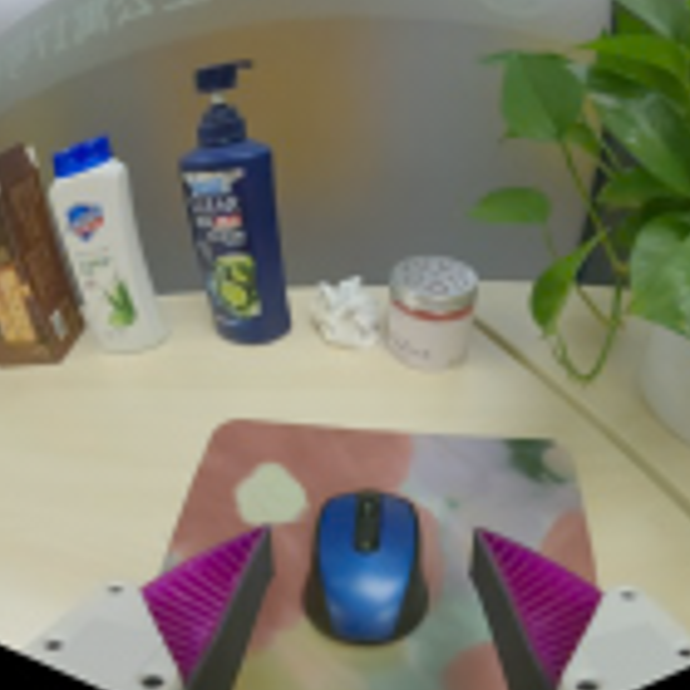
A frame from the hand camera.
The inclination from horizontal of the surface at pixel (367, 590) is 11°.
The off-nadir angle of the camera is 52°.
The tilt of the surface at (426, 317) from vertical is 4°.
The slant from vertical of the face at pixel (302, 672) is 89°.
